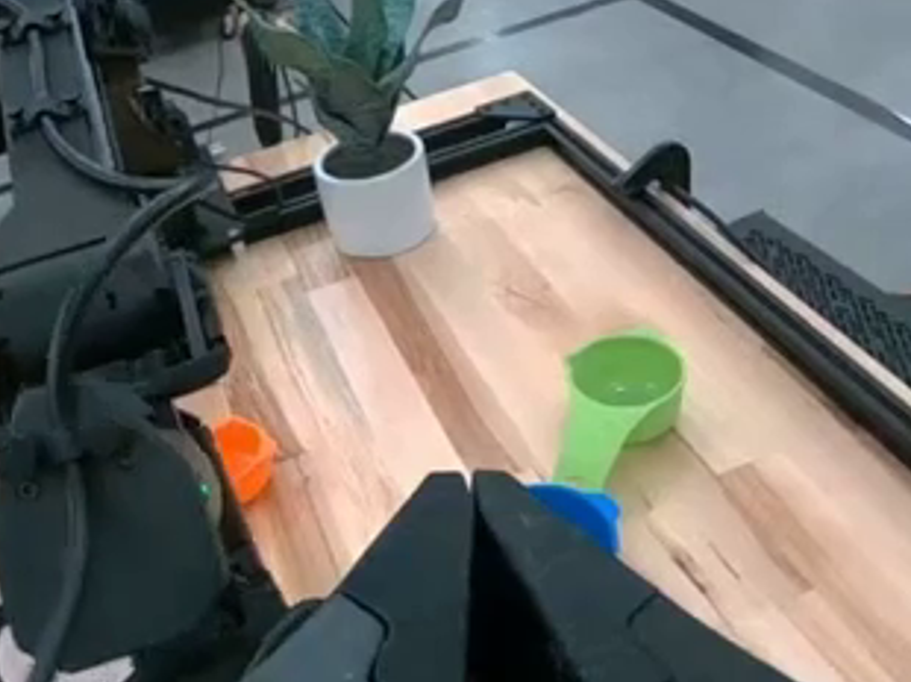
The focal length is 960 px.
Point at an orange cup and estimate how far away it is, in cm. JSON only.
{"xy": [242, 439], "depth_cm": 64.2}
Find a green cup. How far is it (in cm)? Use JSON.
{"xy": [630, 365], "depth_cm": 61.9}
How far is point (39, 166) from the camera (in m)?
0.40
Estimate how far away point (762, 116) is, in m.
2.90
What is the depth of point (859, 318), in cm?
105.3
